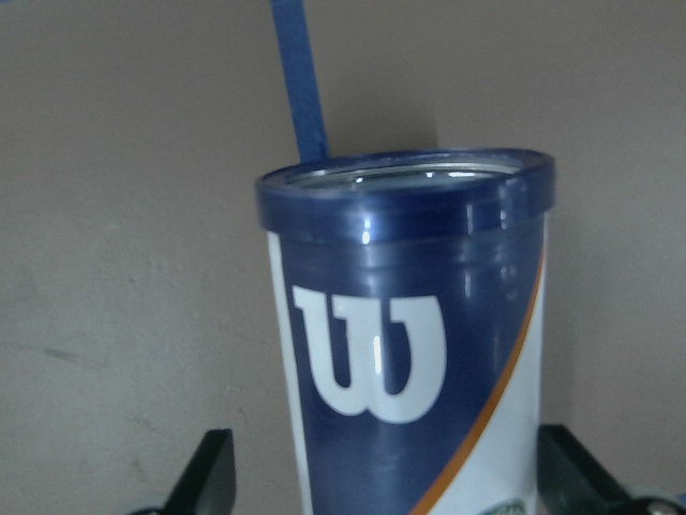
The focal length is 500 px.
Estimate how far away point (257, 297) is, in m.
0.183
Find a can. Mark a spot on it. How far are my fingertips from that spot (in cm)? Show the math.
Where the fingertips would meet: at (382, 438), depth ≈ 16.0 cm
Can: at (408, 256), depth ≈ 10.5 cm
Ahead = object depth − fingertip depth = 10.5 − 16.0 = -5.5 cm
Right of the fingertips ≈ 0.1 cm
Down from the fingertips ≈ -5.8 cm
Distance = √(ahead² + right² + down²) = √((-5.5)² + 0.1² + (-5.8)²) = 8.0 cm
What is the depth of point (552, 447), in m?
0.135
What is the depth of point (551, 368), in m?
0.195
